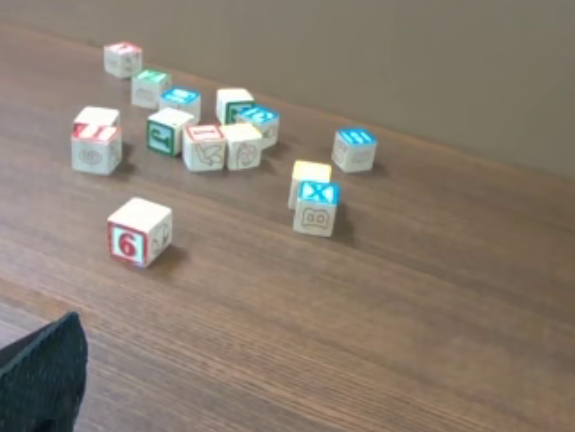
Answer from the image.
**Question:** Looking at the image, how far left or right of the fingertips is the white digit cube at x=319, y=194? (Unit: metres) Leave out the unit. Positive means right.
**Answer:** -0.038

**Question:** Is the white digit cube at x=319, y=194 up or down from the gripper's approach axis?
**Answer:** down

